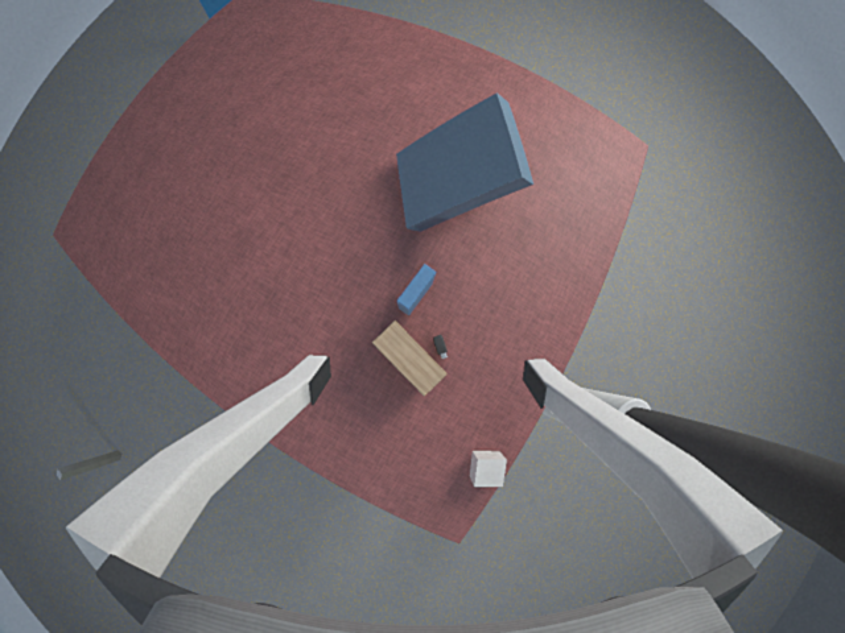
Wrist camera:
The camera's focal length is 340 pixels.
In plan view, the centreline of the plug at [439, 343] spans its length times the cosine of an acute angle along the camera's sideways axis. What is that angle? about 71°
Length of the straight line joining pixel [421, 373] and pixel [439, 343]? about 0.081 m
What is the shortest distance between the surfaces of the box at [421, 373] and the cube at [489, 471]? about 0.122 m
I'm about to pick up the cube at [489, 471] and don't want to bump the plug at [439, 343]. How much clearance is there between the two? about 0.148 m
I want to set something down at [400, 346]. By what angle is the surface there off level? about 0°
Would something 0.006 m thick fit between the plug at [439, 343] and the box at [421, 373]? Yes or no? yes
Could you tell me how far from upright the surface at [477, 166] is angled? about 44°
